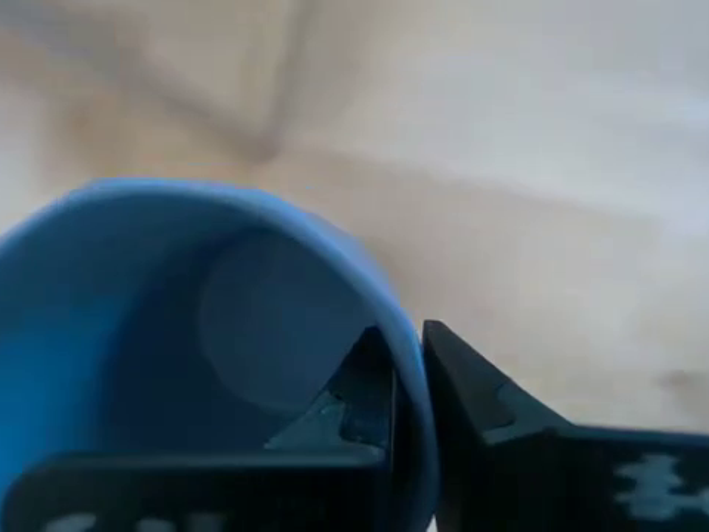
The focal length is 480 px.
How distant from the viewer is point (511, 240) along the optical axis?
19.3 cm

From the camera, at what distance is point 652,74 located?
0.597ft

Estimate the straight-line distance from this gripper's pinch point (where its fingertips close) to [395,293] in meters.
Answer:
0.094

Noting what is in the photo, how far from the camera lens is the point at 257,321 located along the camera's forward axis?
6.41 inches

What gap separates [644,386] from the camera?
183 mm

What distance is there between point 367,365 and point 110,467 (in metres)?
0.051

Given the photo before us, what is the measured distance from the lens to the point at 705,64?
0.585ft

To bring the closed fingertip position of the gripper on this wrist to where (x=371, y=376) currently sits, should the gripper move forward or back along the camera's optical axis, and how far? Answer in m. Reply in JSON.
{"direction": "back", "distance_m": 0.032}

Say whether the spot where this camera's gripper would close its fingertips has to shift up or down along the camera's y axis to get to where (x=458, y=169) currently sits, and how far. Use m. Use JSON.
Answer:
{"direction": "up", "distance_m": 0.058}

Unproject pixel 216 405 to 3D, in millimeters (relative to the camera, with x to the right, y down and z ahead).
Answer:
(-45, 46, 156)

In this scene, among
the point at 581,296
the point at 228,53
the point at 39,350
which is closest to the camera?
the point at 39,350

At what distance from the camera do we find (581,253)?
188mm

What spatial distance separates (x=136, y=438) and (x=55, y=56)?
20.5cm

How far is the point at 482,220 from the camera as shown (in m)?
0.195

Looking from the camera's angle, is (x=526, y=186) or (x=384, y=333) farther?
(x=526, y=186)

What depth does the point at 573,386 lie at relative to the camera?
0.188 meters

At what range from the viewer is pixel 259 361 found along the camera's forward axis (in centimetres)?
16.3

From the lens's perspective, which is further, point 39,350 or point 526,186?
point 526,186

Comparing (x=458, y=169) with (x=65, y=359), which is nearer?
(x=65, y=359)

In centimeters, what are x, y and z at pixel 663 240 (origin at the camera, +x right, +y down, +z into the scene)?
(11.8, -1.0, 18.2)

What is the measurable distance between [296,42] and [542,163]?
11.7 centimetres

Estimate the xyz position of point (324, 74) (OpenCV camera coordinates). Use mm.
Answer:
(-13, -83, 207)

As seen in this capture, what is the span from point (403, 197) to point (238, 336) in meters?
0.089

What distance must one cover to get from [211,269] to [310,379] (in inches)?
1.97

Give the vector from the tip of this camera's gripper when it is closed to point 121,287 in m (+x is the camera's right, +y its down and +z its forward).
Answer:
(-0.077, -0.012, 0.028)

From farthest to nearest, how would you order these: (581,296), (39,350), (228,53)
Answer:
(228,53)
(581,296)
(39,350)

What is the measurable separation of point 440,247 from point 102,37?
19.2cm
